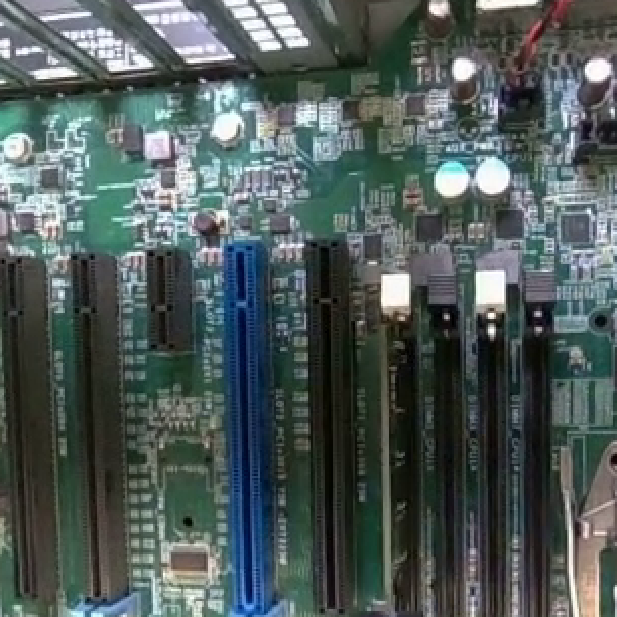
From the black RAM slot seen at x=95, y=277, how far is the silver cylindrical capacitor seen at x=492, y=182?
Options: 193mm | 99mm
99mm
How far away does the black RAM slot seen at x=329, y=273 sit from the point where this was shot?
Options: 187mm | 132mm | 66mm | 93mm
187mm
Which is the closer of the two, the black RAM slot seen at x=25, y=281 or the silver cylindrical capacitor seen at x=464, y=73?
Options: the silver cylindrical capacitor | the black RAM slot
the silver cylindrical capacitor
